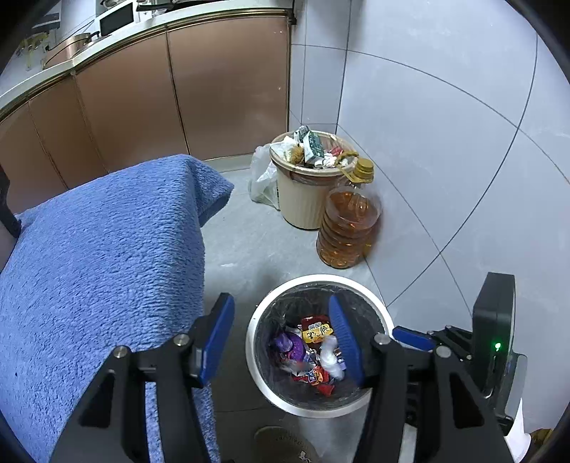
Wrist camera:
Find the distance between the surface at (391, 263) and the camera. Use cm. 55.7 centimeters
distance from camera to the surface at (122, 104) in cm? 58.2 centimeters
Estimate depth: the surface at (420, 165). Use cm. 37.9 centimeters
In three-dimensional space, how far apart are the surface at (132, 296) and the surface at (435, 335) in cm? 29.0 centimeters
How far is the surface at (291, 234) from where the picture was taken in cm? 78.0 centimeters
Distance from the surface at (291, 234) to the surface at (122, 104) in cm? 89.1 centimeters
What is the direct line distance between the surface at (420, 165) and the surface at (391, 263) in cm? 28.8 centimeters
